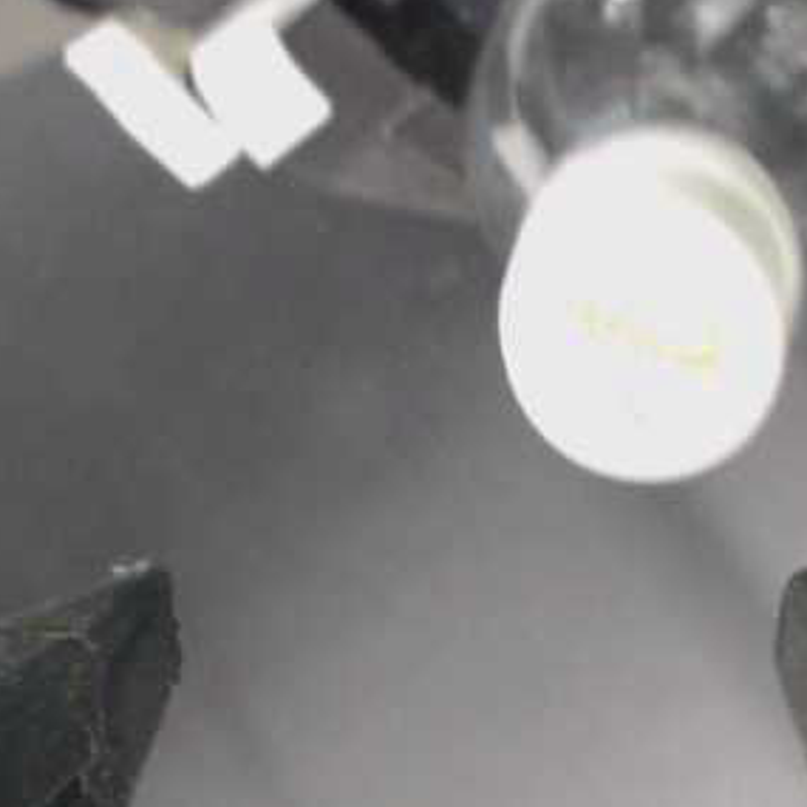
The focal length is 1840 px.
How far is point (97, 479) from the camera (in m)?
0.46
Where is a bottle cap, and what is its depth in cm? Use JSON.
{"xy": [655, 270], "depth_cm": 19.7}
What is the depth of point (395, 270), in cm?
41.9
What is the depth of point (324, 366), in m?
0.43
